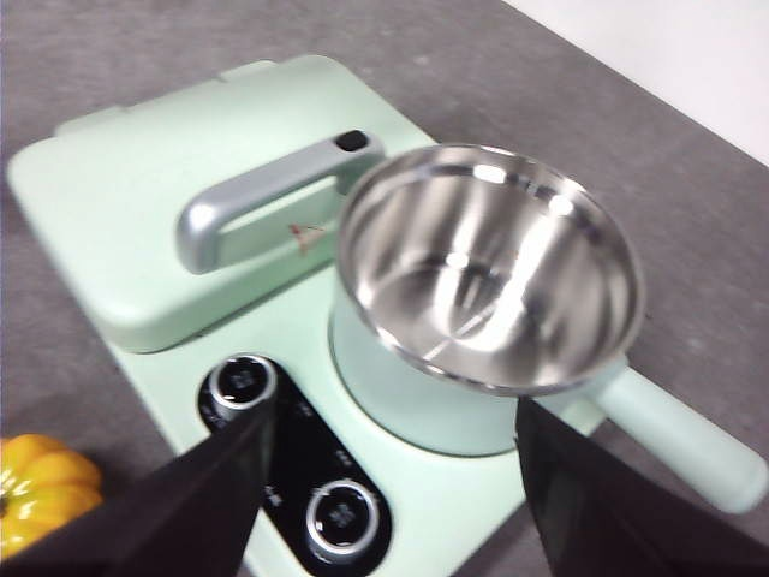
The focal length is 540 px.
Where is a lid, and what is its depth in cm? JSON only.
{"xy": [102, 189], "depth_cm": 33.3}
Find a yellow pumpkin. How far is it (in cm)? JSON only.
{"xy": [49, 487], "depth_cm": 26.8}
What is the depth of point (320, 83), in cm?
42.5
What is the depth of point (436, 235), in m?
0.33
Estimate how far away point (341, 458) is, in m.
0.29
